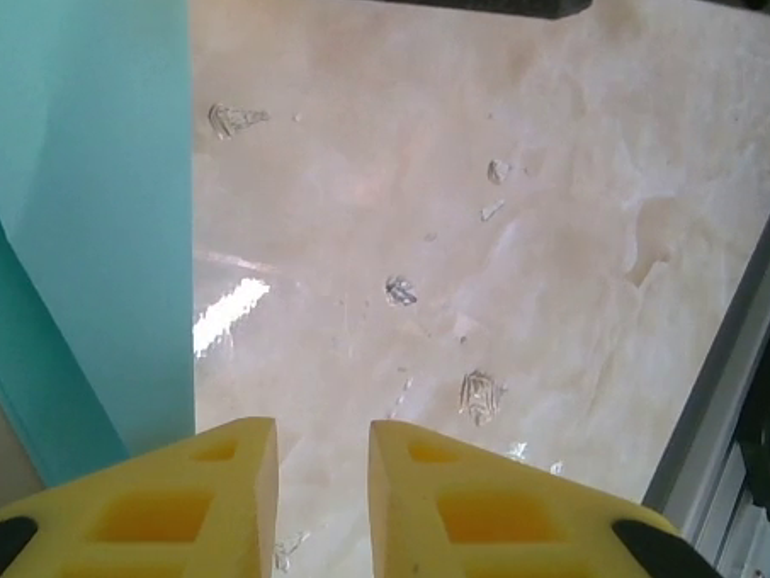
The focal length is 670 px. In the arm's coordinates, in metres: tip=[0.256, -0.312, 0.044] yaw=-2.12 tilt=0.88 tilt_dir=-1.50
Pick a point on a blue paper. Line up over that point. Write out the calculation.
Blue paper: pixel (55, 43)
Going straight down, the gripper lands at: (205, 406)
Gap right in the picture ≈ -0.027 m
Gap up in the picture ≈ 0.057 m
Picture right, in the arm's axes = (cos(yaw), sin(yaw)) = (cos(-2.12), sin(-2.12)) = (-0.522, -0.853)
Picture up, in the arm's axes = (-sin(yaw), cos(yaw)) = (0.853, -0.522)
Move = gap right * picture right + gap up * picture up = -0.027 * (-0.522, -0.853) + 0.057 * (0.853, -0.522) = (0.063, -0.007) m
Target = tip + move = (0.256, -0.312) + (0.063, -0.007) = (0.319, -0.319) m
Distance to move = sqrt(0.063^2 + (-0.007)^2) = 0.063 m
Lined up before the move (within 0.02 m)? 0.063 >= 0.02, so no
